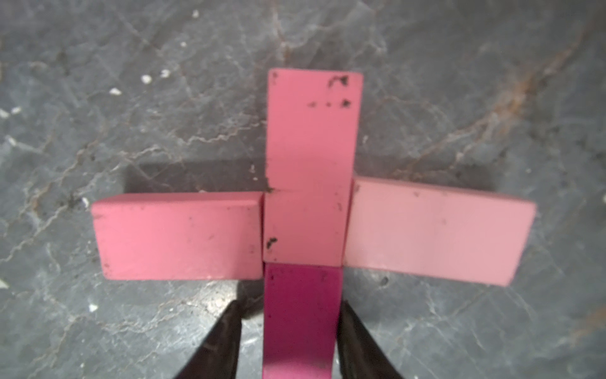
Operator: How long is the paler pink block at 436,230 in reality? [cm] No need to be exact.
Robot: It's 6cm long.
